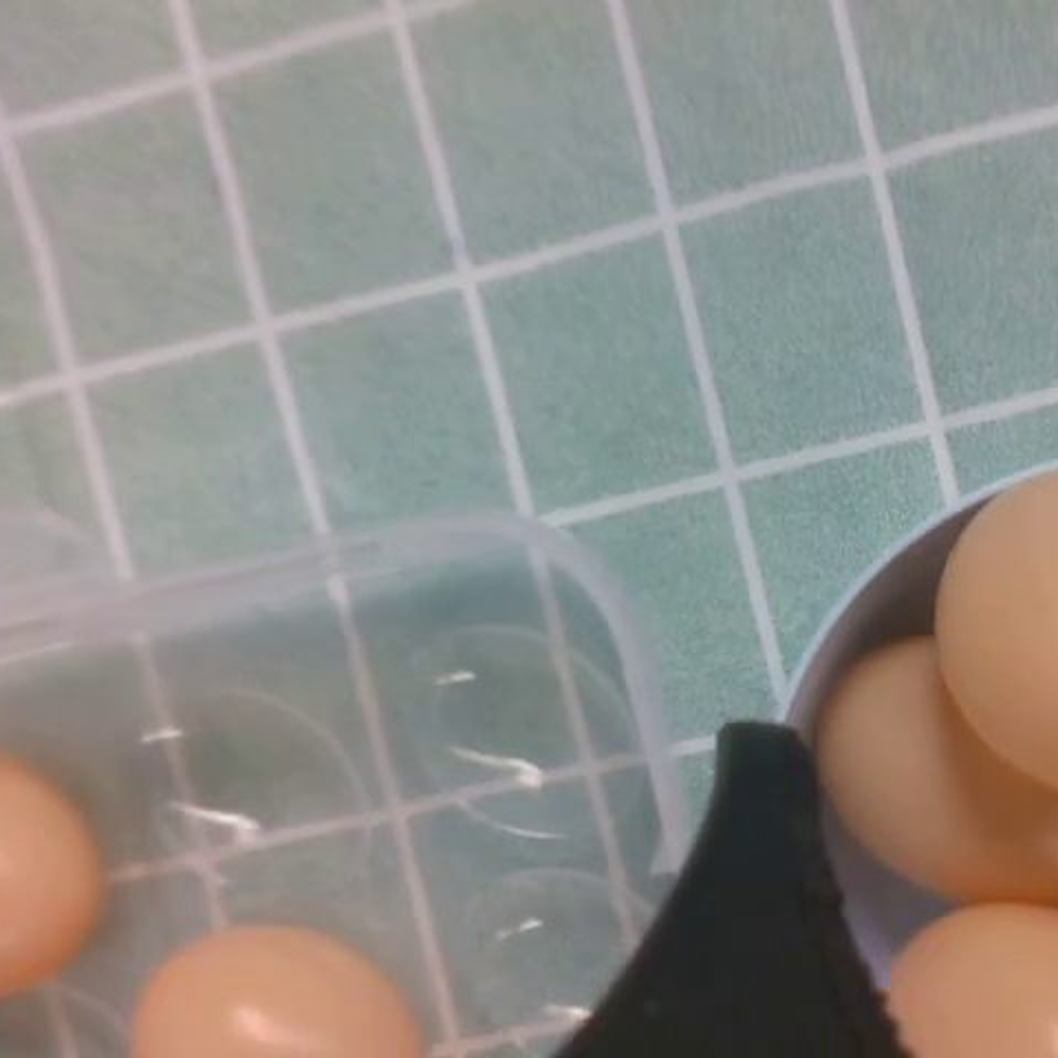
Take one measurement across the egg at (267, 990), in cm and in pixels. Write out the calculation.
Actual size ~ 4.2 cm
Edge pixels: (144, 990), (395, 990)
Size in pixels = 395 - 144 = 251 px
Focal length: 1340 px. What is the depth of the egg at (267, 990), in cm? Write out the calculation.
Depth = focal length * actual size / size in pixels = 1340 * 4.2 / 251 = 22.4 cm
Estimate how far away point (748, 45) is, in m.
0.238
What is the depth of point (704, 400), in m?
0.241
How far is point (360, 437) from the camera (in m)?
0.250
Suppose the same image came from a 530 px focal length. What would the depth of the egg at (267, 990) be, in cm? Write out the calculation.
Depth = focal length * actual size / size in pixels = 530 * 4.2 / 251 = 8.9 cm
